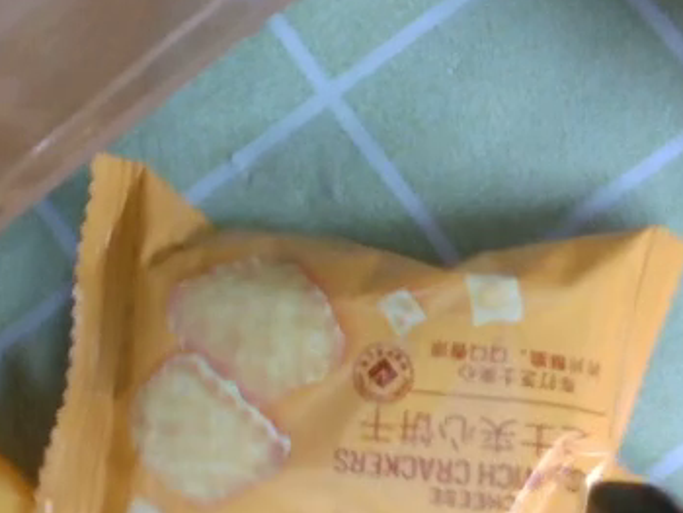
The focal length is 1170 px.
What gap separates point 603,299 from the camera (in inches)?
7.22

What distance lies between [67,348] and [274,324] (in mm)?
42

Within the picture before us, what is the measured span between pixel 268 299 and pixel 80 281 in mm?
30

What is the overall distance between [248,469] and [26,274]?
0.055 meters

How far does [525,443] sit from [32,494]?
0.076 m

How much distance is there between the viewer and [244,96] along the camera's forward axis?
0.206m

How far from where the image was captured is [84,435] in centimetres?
17.8

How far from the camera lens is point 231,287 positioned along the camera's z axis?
0.184 m

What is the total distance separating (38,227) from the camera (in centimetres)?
20.2

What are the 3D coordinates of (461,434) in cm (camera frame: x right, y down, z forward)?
(1.8, 2.7, 17.8)

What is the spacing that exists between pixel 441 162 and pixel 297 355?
0.048 meters

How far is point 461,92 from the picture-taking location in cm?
20.8

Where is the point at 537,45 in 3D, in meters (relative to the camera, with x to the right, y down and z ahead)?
(0.034, -0.036, 0.209)

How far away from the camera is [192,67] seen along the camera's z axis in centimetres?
18.4

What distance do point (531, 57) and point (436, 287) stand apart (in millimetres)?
50

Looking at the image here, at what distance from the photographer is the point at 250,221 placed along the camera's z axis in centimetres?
20.4

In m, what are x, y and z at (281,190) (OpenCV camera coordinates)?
(-0.010, -0.012, 0.205)

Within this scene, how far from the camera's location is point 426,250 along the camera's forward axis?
0.206 metres
